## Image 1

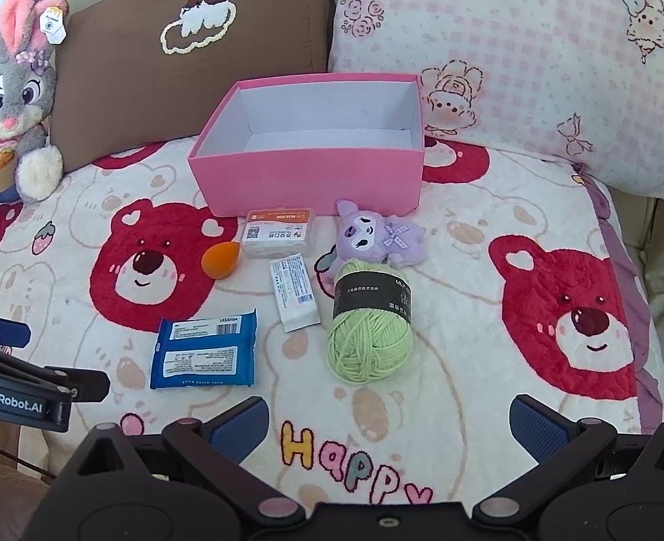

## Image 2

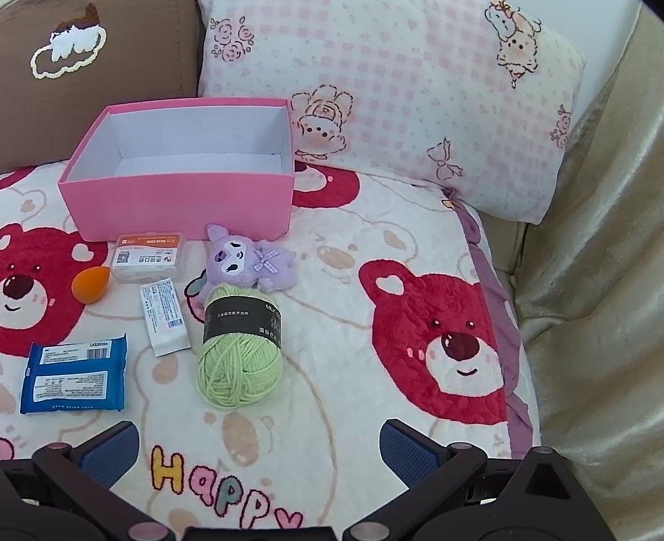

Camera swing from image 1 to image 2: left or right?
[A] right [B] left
A
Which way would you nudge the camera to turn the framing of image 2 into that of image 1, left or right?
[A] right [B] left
B
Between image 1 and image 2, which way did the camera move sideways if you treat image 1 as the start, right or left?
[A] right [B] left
A
